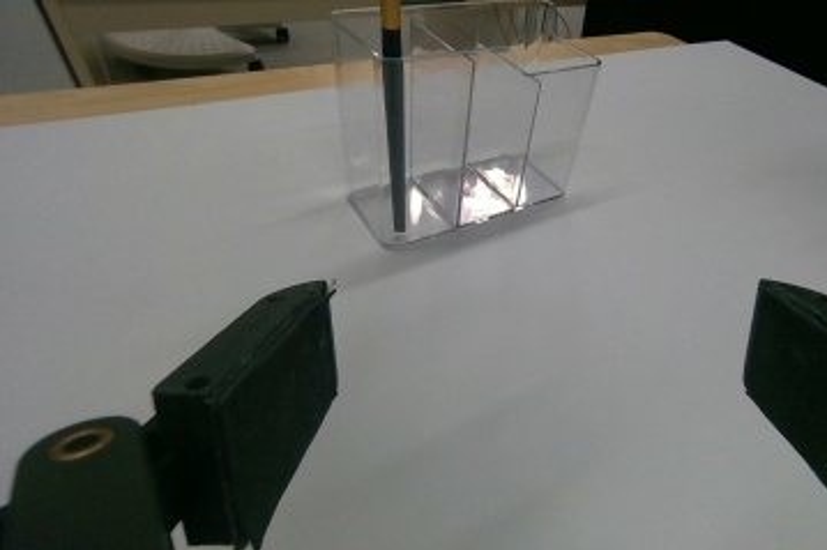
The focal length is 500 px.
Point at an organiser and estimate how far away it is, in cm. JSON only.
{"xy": [496, 81], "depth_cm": 23.0}
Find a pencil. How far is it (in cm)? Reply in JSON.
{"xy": [397, 157], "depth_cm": 22.9}
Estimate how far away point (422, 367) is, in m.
0.21
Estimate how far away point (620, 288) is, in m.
0.27
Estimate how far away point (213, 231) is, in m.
0.26
